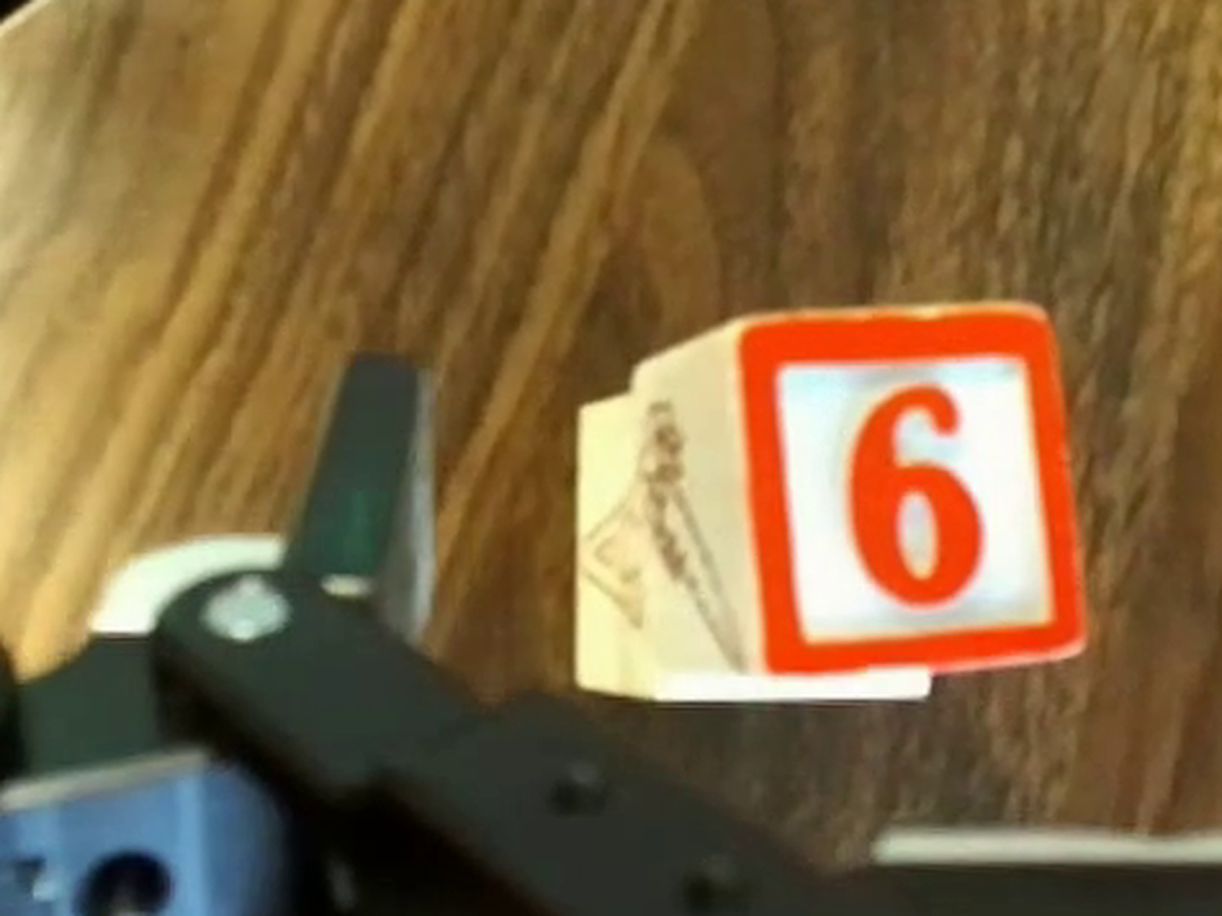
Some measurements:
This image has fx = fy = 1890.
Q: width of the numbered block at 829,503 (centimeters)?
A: 3.1 centimeters
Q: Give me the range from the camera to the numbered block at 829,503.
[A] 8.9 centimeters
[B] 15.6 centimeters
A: [B] 15.6 centimeters
